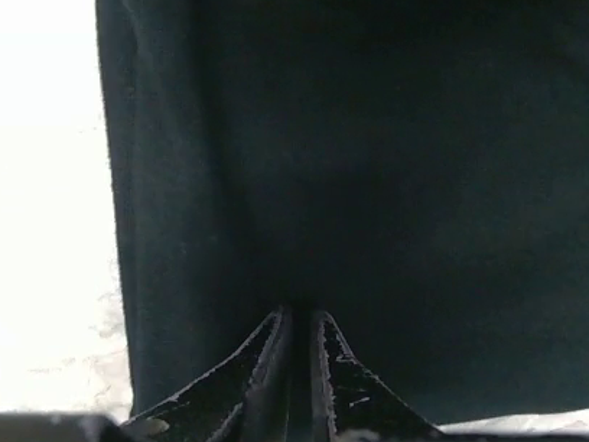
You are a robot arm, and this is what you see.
Prompt: Please report the distance between the lens and the spot at (461, 153). Report lengths in centimetres.
Response: 14.2 cm

Prompt: What's the range from the camera to the spot at (12, 70) in centimetres?
Response: 12.1 cm

Prompt: Estimate the real-world distance between the spot at (12, 70) and the spot at (490, 104). Report lengths in centimetres.
Response: 10.9 cm

Prompt: Work out how far the spot at (107, 88) is from the spot at (175, 156). Report lengths in centimetres.
Response: 2.0 cm

Prompt: What's the depth of the spot at (490, 104) in this frame in centimetres?
Response: 14.0 cm

Prompt: In this picture, how far from the camera is the spot at (107, 88) in centimetres?
Response: 12.5 cm

Prompt: If I'm looking through this camera, how far away is the spot at (218, 263) in centimetres?
Response: 13.6 cm

